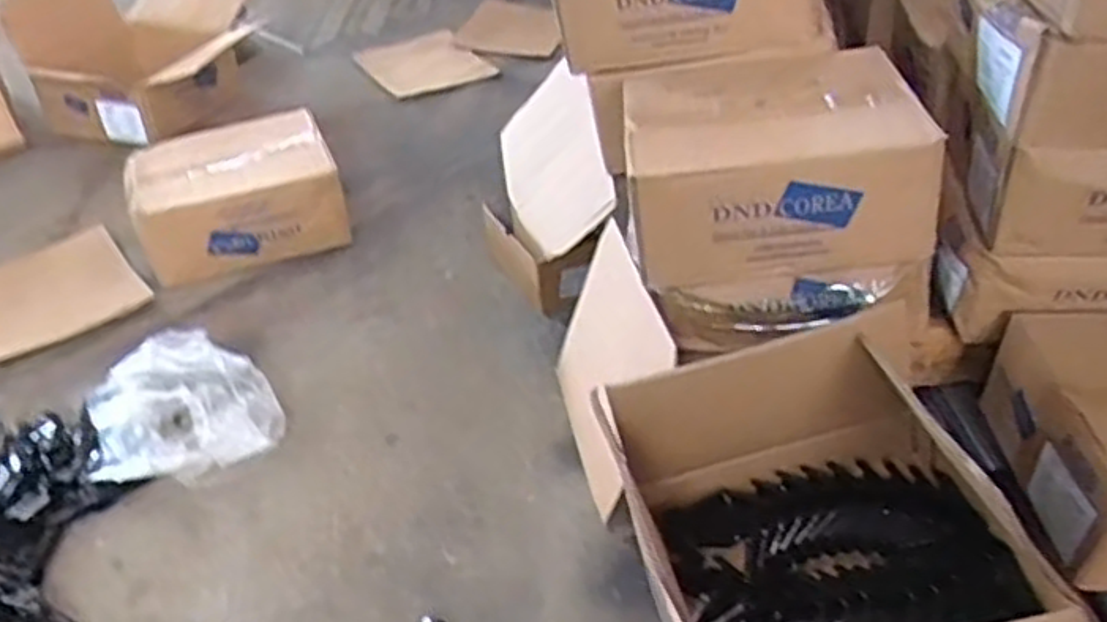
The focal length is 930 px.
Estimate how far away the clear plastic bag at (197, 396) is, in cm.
123.2
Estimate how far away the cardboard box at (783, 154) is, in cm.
109.8
